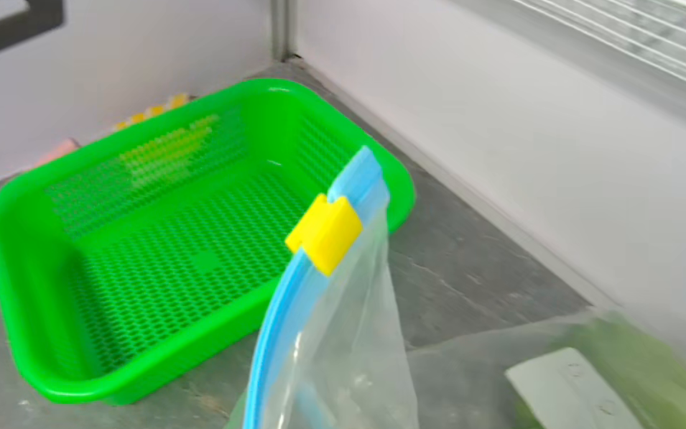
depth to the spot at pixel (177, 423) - 39.3cm.
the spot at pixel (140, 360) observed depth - 32.9cm.
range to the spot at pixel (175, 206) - 55.7cm.
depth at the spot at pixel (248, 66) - 80.5cm.
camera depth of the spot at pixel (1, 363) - 40.5cm.
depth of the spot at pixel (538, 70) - 52.0cm.
